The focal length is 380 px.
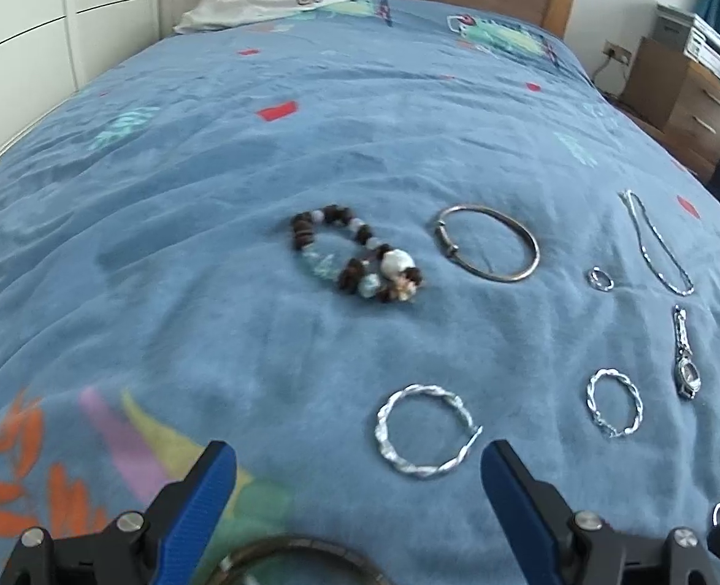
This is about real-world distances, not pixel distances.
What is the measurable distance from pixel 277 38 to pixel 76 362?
813 millimetres

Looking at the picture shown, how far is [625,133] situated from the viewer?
1.879 feet

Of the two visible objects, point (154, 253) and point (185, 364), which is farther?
point (154, 253)

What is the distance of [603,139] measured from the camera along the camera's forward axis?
0.469 meters

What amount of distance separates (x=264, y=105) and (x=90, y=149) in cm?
19.0

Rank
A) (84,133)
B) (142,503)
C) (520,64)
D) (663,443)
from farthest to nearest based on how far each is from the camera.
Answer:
(520,64)
(84,133)
(663,443)
(142,503)

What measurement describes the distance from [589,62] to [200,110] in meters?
1.888

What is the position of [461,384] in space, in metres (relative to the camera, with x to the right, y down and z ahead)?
(0.045, 0.040, 0.159)

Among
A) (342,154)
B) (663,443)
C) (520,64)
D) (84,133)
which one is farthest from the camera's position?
(520,64)

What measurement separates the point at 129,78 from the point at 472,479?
0.774 m

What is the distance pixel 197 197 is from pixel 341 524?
210 millimetres

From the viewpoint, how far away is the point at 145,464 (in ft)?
0.393

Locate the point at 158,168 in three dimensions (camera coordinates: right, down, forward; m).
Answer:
(-0.156, -0.102, 0.254)

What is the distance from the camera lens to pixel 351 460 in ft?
0.434

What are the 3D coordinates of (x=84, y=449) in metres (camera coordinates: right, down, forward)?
(-0.118, 0.062, 0.118)

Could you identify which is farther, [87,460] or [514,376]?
[514,376]

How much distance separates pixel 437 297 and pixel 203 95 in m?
0.381

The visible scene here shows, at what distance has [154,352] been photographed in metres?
0.151

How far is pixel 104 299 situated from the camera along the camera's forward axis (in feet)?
0.561

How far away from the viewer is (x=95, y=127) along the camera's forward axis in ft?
1.133

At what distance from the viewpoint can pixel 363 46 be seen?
0.641m

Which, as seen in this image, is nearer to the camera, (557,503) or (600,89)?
(557,503)

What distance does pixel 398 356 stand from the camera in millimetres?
165
